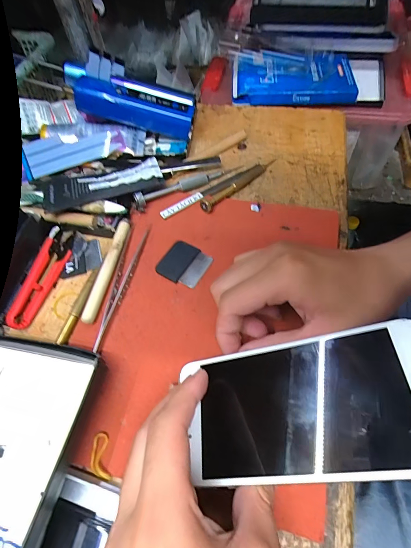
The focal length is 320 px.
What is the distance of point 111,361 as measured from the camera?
0.806ft

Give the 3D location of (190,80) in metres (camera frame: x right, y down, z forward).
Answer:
(-0.026, -0.344, 0.561)

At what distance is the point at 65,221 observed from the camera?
1.026 feet

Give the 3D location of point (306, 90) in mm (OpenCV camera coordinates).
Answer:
(130, -237, 409)

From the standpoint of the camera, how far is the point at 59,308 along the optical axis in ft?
0.914

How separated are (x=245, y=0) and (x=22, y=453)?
748 mm

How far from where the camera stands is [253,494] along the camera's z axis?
17.2 centimetres

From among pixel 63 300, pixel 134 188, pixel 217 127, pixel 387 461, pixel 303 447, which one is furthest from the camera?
pixel 217 127

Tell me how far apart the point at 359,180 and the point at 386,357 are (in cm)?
44.7

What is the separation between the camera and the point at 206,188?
340mm

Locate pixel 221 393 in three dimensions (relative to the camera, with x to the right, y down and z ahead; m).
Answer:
(0.012, 0.088, 0.233)

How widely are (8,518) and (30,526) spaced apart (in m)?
0.015

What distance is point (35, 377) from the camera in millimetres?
223

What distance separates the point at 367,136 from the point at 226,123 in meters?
0.220

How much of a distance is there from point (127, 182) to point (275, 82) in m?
0.259

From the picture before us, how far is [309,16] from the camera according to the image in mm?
441

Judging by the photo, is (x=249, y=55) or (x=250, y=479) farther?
(x=249, y=55)

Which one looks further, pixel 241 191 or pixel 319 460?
pixel 241 191

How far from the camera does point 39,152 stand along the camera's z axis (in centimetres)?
34.4

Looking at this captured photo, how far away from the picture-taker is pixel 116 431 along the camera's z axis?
0.221 meters

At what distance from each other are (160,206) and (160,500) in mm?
254

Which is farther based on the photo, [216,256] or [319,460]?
[216,256]

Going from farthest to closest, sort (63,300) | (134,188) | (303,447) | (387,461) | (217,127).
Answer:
(217,127) > (134,188) > (63,300) > (303,447) > (387,461)
